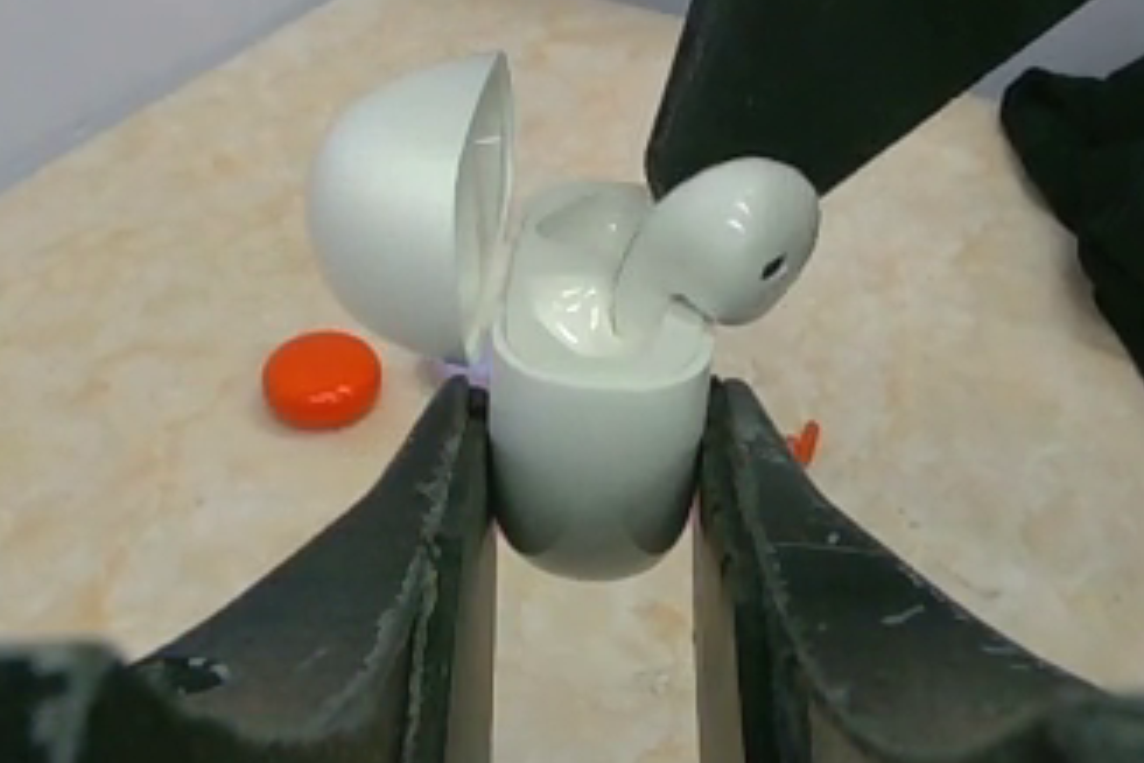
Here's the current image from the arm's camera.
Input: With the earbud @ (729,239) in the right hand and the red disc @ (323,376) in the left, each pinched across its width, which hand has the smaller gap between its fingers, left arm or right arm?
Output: right arm
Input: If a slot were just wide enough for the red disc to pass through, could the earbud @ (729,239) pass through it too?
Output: yes
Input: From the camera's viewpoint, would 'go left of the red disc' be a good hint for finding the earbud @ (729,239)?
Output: no
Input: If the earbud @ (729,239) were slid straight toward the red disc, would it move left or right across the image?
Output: left
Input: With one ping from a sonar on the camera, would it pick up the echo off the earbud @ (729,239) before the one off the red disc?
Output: yes
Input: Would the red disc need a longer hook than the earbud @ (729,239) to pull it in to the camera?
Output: yes
